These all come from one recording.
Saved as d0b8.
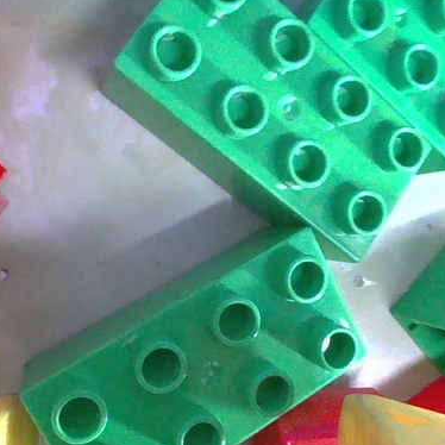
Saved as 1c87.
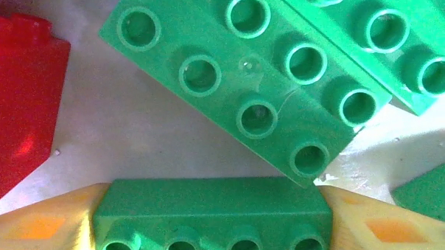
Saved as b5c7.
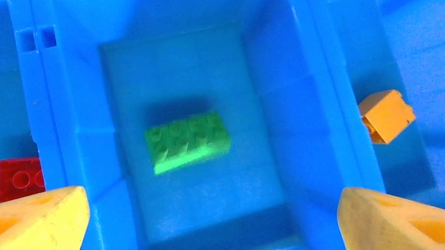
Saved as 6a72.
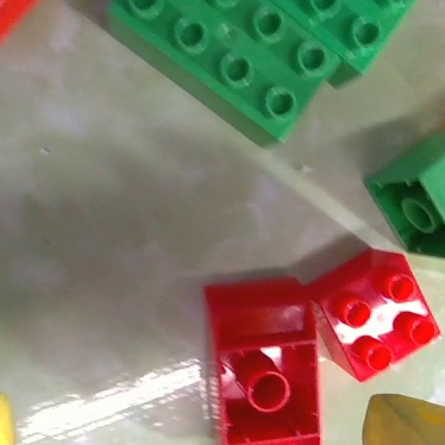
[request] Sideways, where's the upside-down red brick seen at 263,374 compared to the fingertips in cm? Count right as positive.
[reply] 2.3
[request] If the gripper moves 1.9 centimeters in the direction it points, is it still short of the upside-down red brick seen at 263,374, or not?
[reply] Yes
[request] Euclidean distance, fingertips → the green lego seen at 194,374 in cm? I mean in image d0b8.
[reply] 0.9
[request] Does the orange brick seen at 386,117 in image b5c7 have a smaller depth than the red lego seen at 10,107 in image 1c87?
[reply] No
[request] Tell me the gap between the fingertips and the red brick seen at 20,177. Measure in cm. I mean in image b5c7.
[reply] 19.7
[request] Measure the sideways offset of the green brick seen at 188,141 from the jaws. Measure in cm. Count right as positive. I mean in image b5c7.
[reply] -2.0
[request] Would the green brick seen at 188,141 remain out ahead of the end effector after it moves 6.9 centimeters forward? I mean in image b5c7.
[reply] Yes
